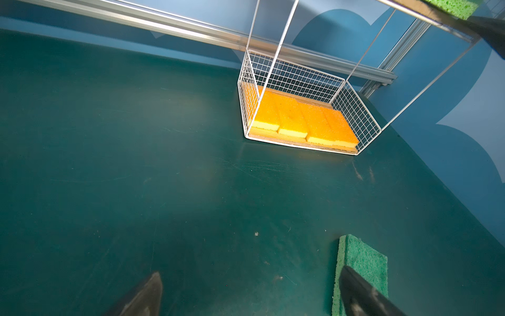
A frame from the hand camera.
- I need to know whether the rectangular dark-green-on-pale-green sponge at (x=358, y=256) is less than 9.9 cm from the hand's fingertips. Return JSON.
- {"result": false}
